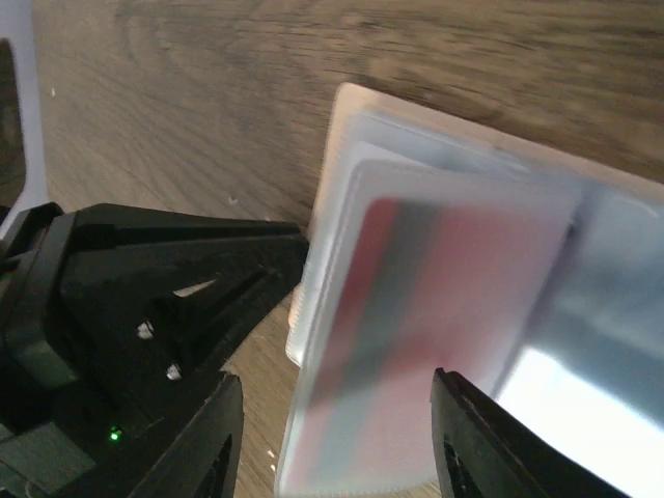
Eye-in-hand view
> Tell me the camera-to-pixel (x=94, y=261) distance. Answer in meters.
0.117 m
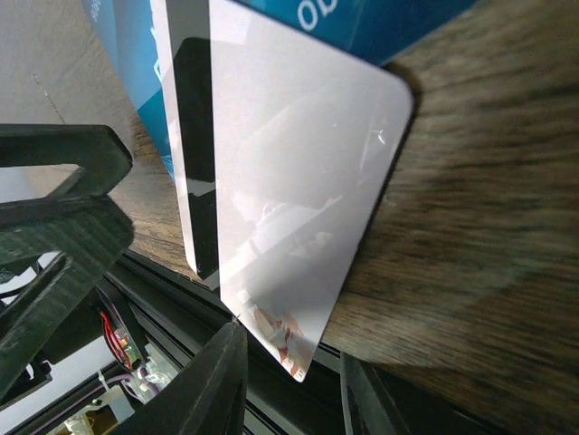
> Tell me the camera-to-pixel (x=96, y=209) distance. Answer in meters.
0.079 m
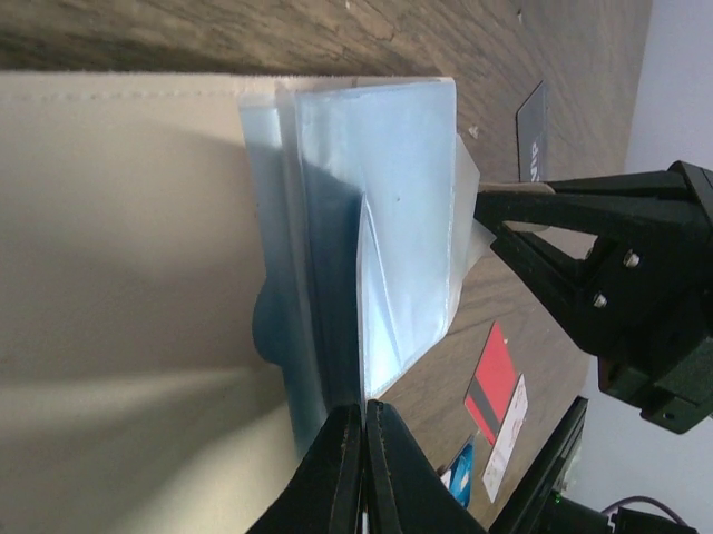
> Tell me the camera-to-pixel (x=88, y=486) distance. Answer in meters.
0.076 m
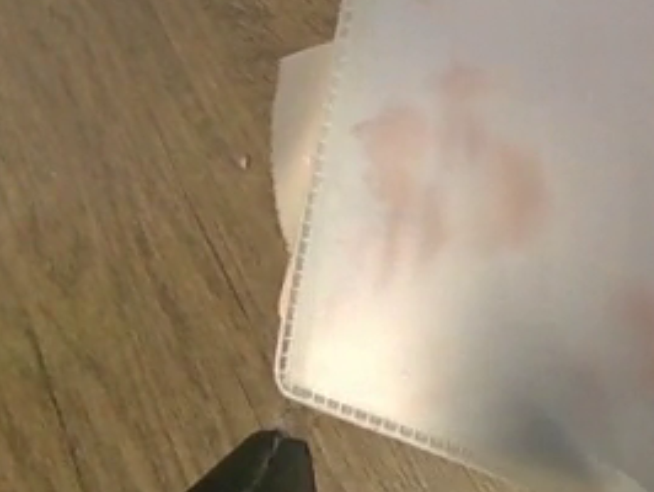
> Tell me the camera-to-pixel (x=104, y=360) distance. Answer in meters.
0.206 m
